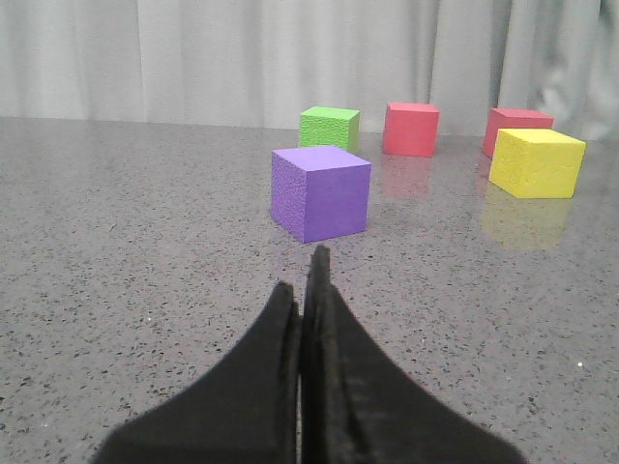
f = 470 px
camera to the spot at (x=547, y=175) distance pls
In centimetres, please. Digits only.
48.5
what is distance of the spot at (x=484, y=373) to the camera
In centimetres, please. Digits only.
24.1
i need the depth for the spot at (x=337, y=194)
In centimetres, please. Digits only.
36.7
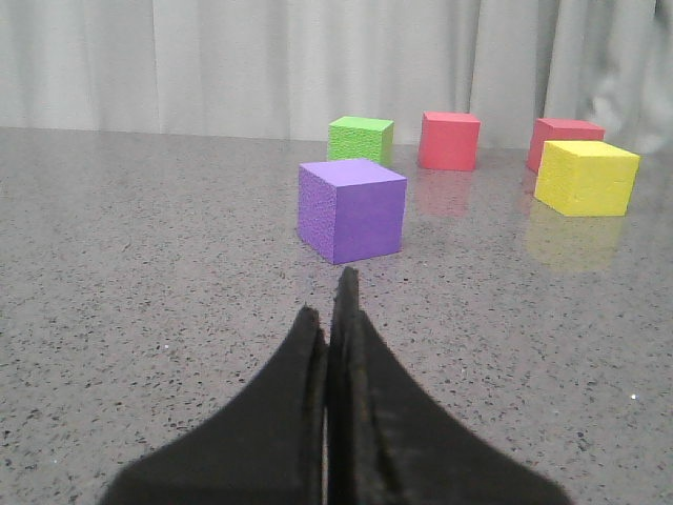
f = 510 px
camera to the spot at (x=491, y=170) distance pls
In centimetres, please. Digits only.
63.7
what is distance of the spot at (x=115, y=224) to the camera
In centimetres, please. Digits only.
41.9
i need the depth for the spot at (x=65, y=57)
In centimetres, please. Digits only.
70.6
